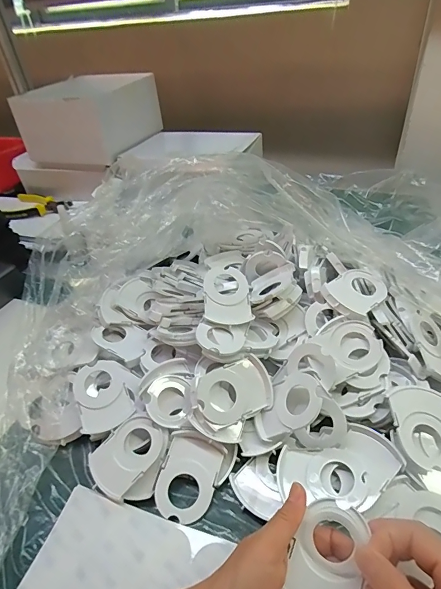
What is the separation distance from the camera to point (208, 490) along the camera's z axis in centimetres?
35.5

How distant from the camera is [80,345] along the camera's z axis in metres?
0.469

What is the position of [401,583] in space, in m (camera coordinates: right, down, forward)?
(0.114, 0.182, 0.236)

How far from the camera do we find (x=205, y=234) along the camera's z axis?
590mm

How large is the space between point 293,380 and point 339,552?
0.150 metres

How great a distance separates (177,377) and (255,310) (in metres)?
0.118

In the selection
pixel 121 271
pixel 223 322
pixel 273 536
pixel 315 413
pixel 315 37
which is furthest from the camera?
pixel 315 37

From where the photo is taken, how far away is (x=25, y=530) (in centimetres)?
34.9

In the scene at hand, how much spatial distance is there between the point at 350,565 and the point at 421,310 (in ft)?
0.982

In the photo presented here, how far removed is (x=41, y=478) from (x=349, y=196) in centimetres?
56.9

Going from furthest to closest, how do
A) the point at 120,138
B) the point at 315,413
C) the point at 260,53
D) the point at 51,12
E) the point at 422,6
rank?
the point at 51,12, the point at 260,53, the point at 422,6, the point at 120,138, the point at 315,413

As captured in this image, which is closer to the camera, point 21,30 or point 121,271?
point 121,271

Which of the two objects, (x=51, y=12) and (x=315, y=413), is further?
(x=51, y=12)

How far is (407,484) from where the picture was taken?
0.337 metres

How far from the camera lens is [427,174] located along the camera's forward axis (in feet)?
3.511

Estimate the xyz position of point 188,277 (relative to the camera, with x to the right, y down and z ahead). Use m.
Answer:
(-0.043, -0.023, 0.508)

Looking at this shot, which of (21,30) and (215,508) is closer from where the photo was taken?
(215,508)

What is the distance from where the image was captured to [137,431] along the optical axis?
0.390m

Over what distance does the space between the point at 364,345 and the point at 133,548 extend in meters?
0.290

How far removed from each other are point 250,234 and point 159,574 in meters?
0.461

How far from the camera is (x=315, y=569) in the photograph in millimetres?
276

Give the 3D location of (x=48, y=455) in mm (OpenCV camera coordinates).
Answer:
(-181, 170, 395)

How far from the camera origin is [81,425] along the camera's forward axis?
0.392 meters
